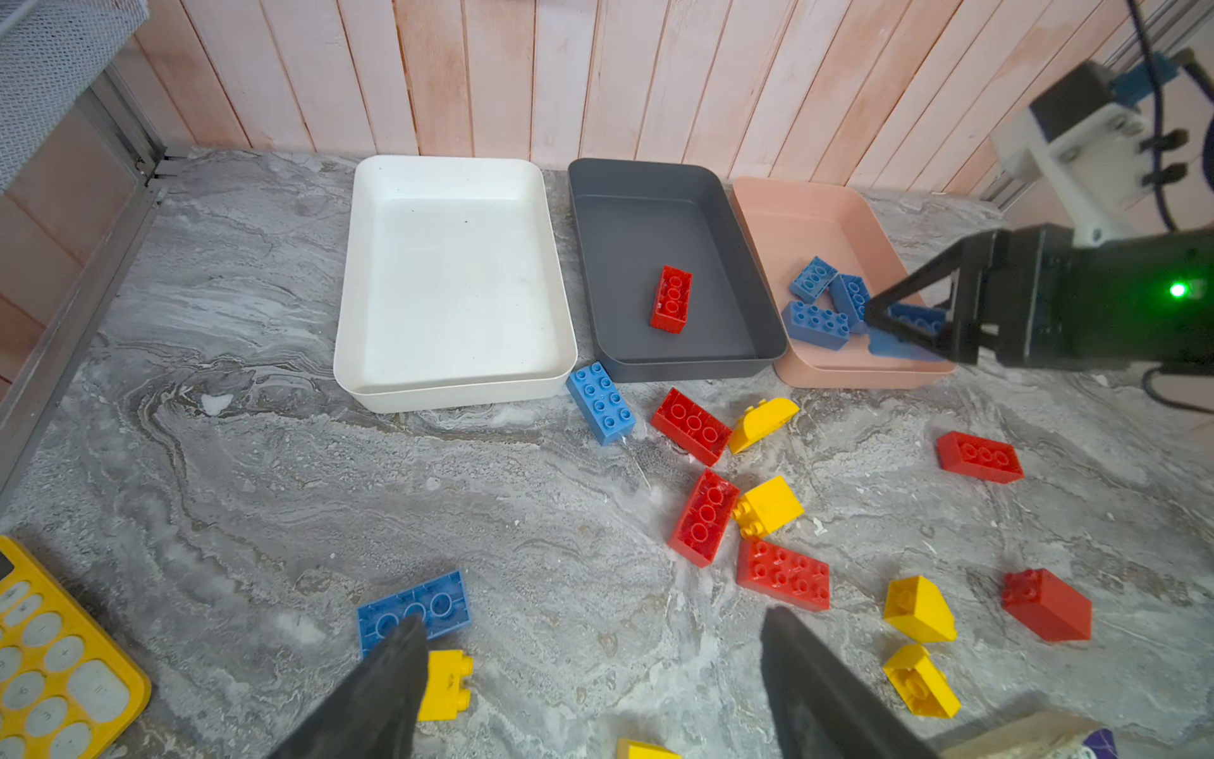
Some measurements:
Relative to the camera, the white tray @ 453,322 sits at a depth of 39.9 cm.
Side to side, the width of the dark grey tray @ 651,212 is about 18.4 cm.
The z-distance from the camera to the blue brick @ 592,388 is 36.8 cm.
